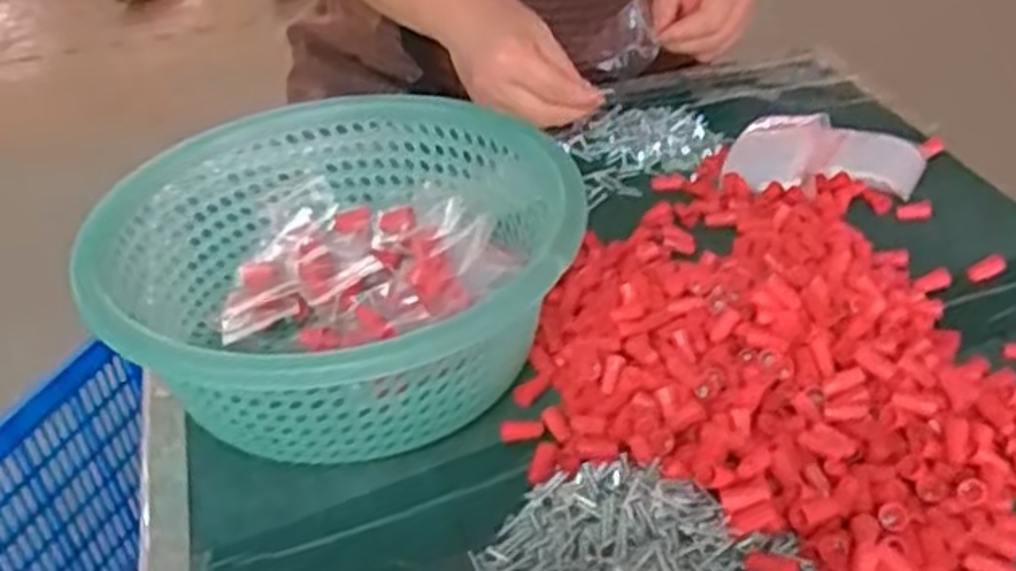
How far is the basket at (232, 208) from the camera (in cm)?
59.3
